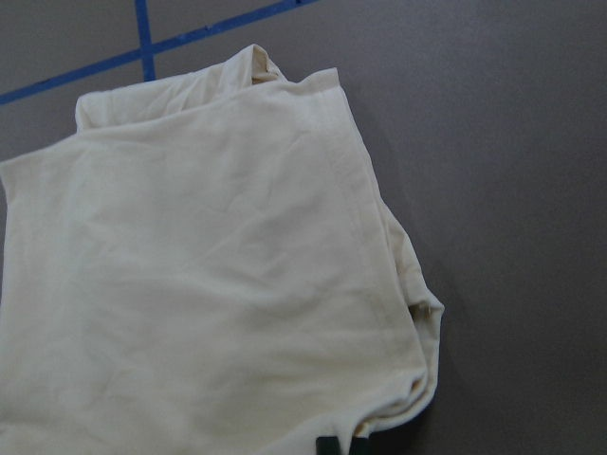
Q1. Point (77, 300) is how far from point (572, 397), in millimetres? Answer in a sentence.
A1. Measured in 3D, the distance from point (572, 397) to point (77, 300) is 309 millimetres.

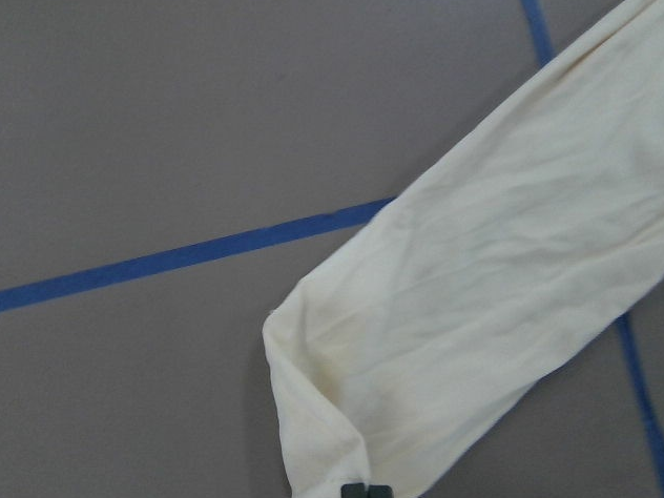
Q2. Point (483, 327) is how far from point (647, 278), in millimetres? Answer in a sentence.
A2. Measured in 3D, the distance from point (647, 278) to point (483, 327) is 90 millimetres.

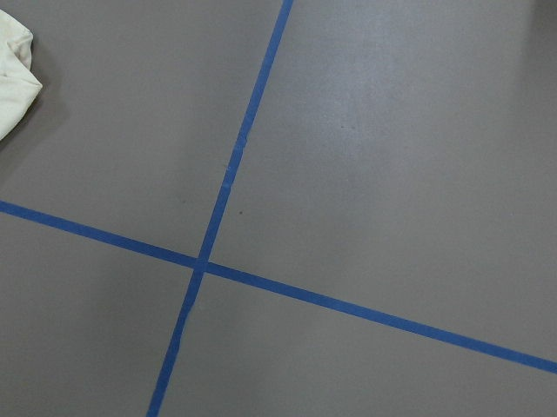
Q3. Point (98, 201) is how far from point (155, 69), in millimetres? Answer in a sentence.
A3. Measured in 3D, the distance from point (155, 69) to point (98, 201) is 139 millimetres.

